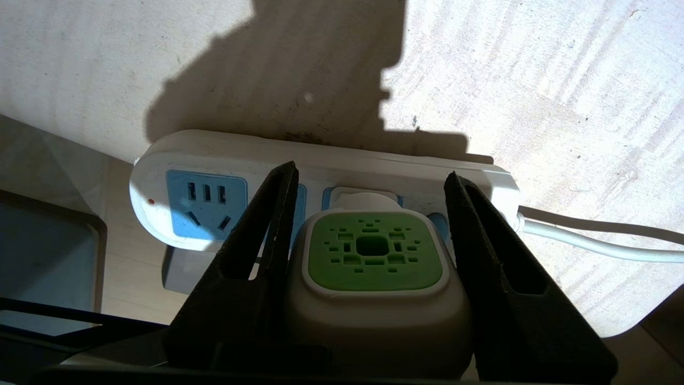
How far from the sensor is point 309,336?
7.2cm

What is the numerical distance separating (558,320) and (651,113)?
159mm

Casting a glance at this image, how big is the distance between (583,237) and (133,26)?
253 millimetres

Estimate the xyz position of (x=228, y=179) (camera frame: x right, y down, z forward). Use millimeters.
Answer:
(-45, -5, 136)

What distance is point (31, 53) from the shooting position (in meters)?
0.155

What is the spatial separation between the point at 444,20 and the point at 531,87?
2.06 inches

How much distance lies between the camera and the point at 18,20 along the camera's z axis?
0.149 metres

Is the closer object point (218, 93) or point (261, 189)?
point (261, 189)

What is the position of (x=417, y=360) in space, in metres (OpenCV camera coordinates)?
(0.015, 0.035, 0.071)

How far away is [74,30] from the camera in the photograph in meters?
0.150

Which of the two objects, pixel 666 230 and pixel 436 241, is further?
pixel 666 230

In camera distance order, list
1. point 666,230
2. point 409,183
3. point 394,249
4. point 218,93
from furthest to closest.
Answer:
point 666,230 → point 218,93 → point 409,183 → point 394,249

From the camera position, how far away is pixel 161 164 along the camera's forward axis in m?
0.134

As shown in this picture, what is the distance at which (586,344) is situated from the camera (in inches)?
2.43

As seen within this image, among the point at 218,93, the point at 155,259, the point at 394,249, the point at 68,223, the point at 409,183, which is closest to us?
the point at 394,249

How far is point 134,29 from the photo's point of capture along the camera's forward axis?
0.492 ft

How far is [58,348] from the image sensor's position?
0.843 ft

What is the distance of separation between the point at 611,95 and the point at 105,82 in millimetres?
239

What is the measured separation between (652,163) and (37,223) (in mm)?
1384

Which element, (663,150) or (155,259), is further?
(155,259)

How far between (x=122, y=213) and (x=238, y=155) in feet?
4.002

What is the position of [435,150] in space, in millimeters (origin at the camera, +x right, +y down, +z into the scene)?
(47, -21, 174)

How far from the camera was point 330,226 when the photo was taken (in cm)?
9.2
